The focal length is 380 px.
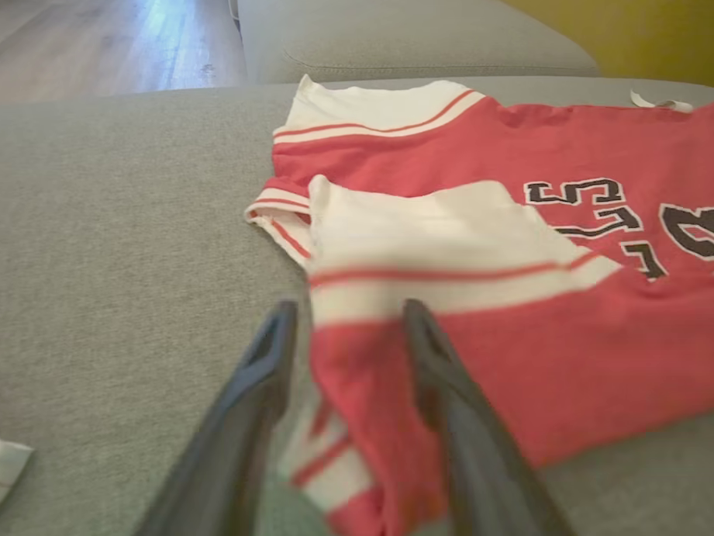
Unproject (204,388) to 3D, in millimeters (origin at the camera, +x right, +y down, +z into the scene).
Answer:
(-55, 43, 133)

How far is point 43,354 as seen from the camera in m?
0.14

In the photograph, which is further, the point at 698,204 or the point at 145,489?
the point at 698,204

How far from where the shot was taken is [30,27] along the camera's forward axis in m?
1.59

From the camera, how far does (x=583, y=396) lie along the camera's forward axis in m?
0.13

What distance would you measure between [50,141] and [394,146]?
229 millimetres

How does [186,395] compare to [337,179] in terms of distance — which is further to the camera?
[337,179]

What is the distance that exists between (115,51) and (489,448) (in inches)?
74.26

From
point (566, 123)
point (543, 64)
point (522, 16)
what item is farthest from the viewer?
point (522, 16)

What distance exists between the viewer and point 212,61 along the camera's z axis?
1409 millimetres

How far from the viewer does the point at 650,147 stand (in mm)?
271

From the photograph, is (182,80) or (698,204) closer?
(698,204)

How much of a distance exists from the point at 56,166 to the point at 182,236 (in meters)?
0.11

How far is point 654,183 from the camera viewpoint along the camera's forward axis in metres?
0.23

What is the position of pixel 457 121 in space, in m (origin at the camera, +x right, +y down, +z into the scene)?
(0.070, -0.101, 0.266)

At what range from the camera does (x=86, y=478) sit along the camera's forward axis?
0.11 metres

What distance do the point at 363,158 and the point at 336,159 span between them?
0.02m

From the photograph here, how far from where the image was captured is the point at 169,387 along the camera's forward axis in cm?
13.3

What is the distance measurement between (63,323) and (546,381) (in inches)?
7.27

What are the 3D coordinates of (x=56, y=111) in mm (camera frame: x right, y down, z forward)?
(-236, -124, 288)

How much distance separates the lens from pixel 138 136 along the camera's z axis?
251mm

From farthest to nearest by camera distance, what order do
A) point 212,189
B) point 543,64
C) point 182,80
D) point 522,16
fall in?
1. point 182,80
2. point 522,16
3. point 543,64
4. point 212,189
